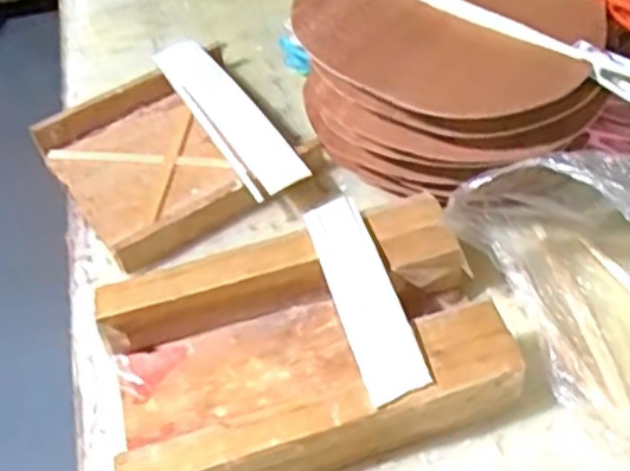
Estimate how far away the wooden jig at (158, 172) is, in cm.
76.1
